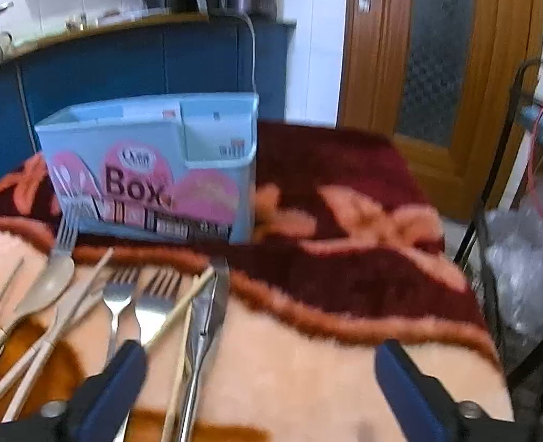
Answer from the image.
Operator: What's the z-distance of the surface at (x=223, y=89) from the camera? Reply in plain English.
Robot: The estimated depth of the surface at (x=223, y=89) from the camera is 117.8 cm.
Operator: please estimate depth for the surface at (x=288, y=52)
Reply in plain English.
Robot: The camera is separated from the surface at (x=288, y=52) by 146.6 cm.
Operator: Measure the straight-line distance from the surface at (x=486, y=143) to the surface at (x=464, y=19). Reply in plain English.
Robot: The actual distance between the surface at (x=486, y=143) and the surface at (x=464, y=19) is close to 53.3 cm.
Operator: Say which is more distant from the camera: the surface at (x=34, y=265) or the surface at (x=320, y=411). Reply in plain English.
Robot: Comparing the surface at (x=320, y=411) and the surface at (x=34, y=265), the more distant object is the surface at (x=34, y=265).
